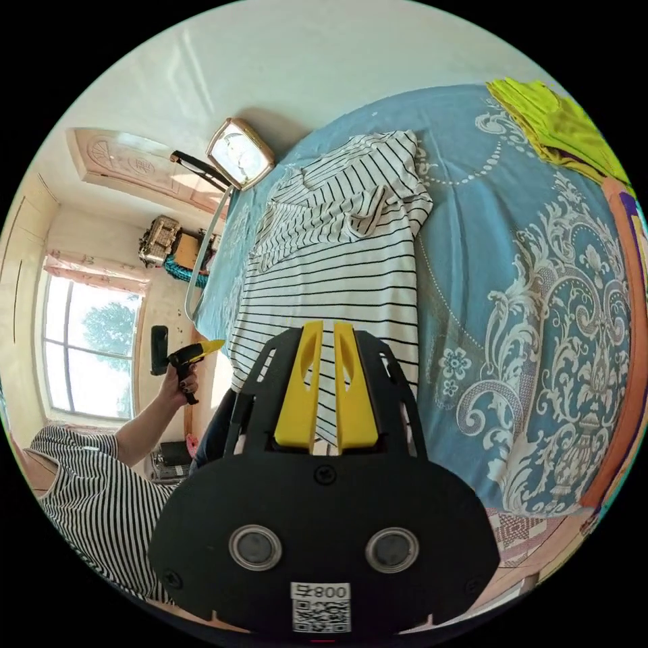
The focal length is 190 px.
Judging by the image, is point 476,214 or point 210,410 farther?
point 210,410

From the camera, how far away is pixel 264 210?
86.6cm

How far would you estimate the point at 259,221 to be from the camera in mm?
872

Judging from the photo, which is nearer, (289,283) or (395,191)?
(395,191)

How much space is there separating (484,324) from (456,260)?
124mm

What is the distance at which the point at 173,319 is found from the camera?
329.6cm

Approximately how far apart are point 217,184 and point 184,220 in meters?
1.450

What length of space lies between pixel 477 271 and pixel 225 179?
1978 mm

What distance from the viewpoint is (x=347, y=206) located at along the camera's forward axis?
17.85 inches

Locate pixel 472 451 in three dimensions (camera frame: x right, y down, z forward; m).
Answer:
(0.227, 0.190, 0.203)

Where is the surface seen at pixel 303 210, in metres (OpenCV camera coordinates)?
(-0.085, -0.425, 0.600)

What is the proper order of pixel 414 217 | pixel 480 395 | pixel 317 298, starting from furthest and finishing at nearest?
pixel 317 298 > pixel 414 217 > pixel 480 395

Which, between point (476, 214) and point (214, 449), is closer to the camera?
point (476, 214)

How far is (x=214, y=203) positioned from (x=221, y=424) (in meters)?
2.659

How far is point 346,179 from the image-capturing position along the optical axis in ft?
1.611

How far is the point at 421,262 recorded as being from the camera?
326 mm

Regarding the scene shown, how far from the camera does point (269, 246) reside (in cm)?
69.4

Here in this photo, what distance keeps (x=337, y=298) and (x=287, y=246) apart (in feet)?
1.037

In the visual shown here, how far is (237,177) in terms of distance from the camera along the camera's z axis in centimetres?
110.1

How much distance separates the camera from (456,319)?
0.273 metres

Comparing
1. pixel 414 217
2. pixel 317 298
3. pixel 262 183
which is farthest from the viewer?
pixel 262 183

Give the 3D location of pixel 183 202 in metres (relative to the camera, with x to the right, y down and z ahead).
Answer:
(-2.058, -1.798, 1.872)

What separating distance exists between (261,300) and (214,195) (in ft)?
7.045
